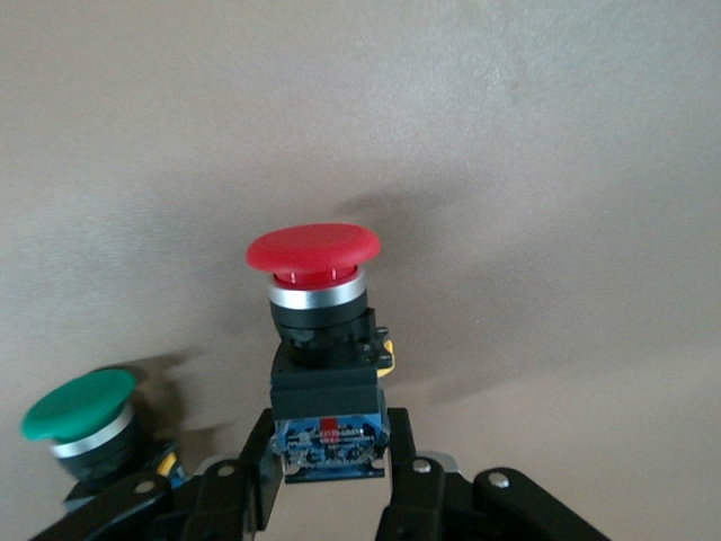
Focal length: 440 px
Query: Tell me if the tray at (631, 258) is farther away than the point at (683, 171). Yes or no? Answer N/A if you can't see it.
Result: N/A
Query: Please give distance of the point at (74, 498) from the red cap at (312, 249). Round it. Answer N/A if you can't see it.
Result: That's roughly 14 centimetres.
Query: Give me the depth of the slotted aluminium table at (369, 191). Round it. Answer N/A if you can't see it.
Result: N/A
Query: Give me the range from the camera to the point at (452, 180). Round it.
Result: About 16 centimetres from the camera.
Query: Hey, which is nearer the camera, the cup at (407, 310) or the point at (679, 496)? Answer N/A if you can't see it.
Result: N/A
